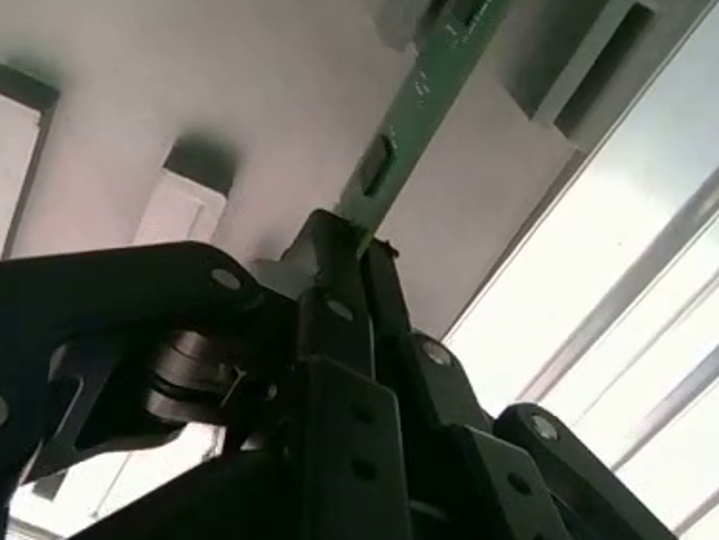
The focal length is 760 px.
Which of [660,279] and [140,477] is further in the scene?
[140,477]

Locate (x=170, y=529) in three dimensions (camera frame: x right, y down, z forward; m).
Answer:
(-0.019, 0.026, 0.073)

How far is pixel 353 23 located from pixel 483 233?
6.4 centimetres

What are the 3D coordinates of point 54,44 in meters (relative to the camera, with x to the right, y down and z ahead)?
(-0.071, -0.053, 0.173)

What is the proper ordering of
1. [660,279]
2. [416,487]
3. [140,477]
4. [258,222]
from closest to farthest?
[416,487]
[258,222]
[660,279]
[140,477]

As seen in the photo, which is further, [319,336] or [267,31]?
[267,31]

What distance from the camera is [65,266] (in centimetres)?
9.8

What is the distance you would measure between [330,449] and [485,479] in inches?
0.86

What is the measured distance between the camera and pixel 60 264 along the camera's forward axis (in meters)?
0.098

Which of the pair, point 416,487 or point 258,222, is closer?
point 416,487

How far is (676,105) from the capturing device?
0.196m

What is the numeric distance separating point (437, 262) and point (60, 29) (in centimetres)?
11.1

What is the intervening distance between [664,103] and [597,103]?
3.9 cm

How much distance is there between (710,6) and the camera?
0.604 feet

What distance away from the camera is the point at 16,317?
0.085 meters

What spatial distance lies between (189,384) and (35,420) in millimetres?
38

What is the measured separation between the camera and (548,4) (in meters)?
0.176

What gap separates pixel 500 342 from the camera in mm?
229

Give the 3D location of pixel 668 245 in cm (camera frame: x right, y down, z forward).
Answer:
(8.4, -0.7, 21.5)

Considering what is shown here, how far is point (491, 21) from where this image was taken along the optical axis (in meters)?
0.154

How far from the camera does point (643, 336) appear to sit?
230 millimetres

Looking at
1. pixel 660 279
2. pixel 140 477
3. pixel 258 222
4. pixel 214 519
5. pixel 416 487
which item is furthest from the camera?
pixel 140 477

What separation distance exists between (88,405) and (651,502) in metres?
0.222
